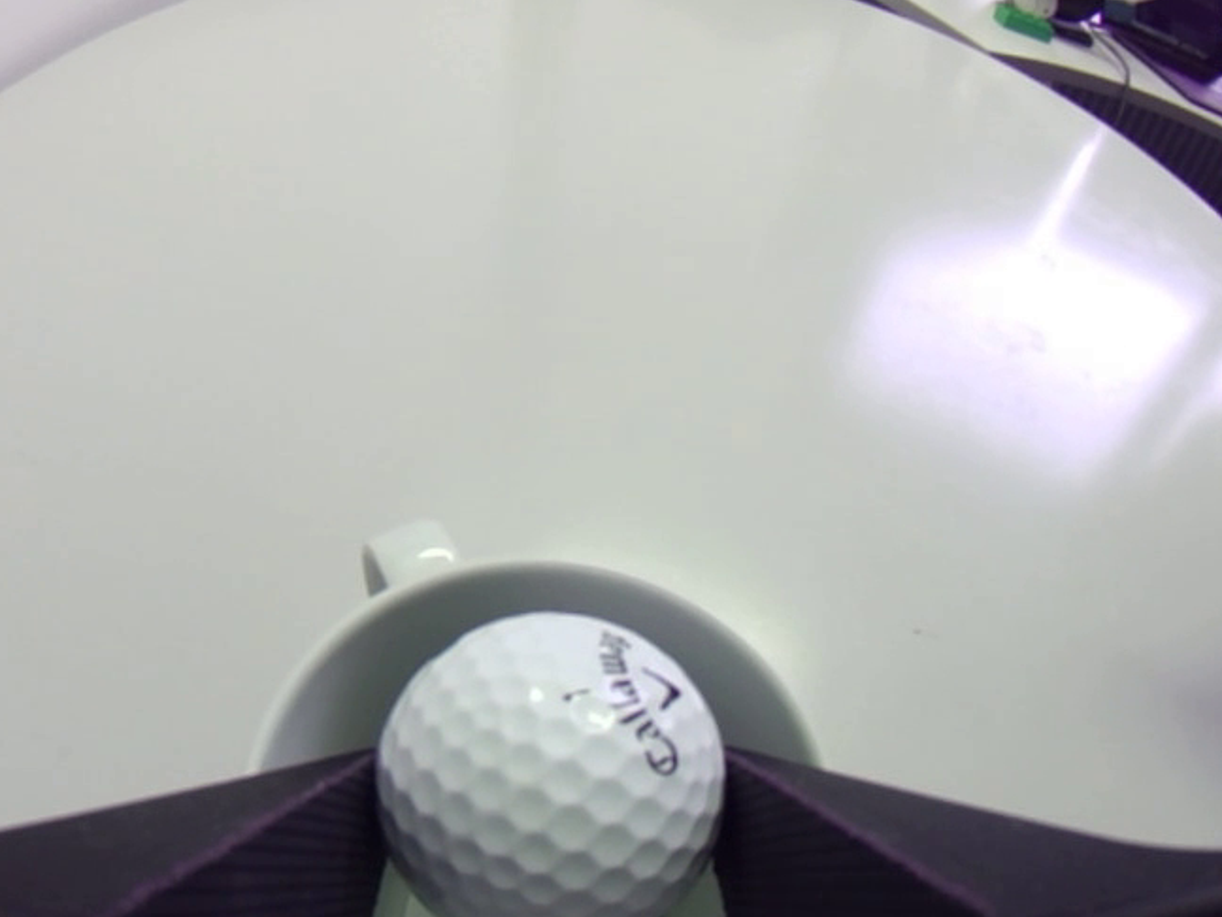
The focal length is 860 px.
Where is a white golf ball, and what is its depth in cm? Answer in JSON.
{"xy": [551, 748], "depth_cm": 10.8}
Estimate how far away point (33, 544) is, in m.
0.239
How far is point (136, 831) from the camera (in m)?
0.077
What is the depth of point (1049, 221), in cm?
42.2
